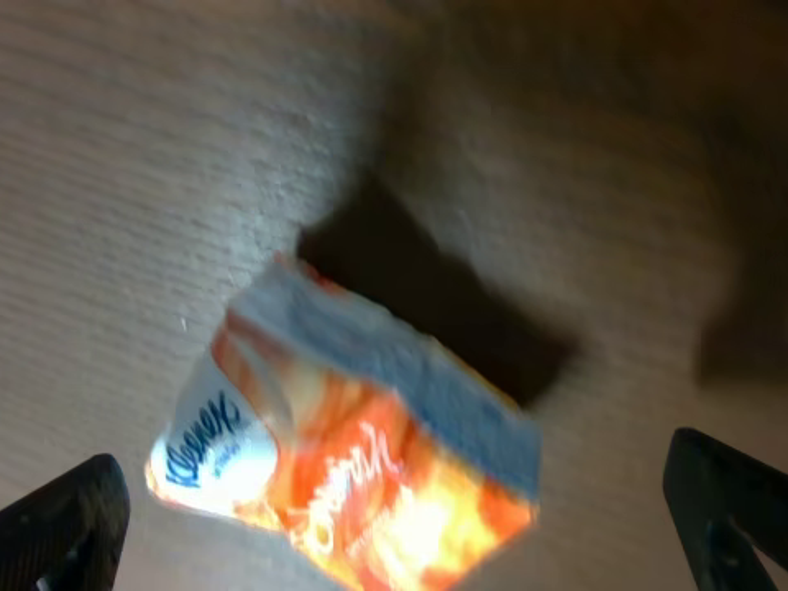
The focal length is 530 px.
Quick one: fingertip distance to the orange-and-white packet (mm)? ~10 millimeters
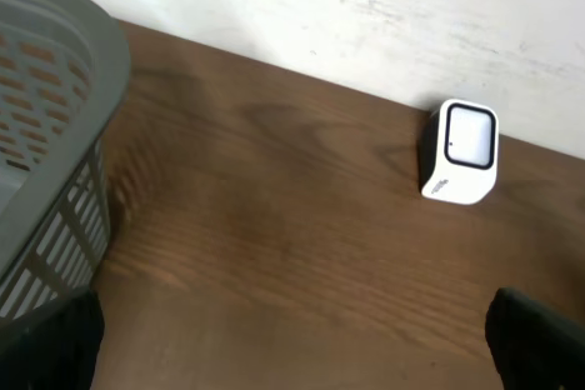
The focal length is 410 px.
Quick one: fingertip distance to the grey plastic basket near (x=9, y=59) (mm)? ~331 millimeters
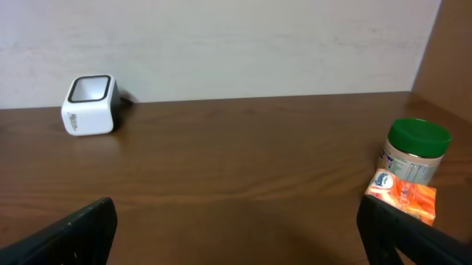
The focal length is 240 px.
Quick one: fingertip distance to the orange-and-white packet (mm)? ~300 millimeters
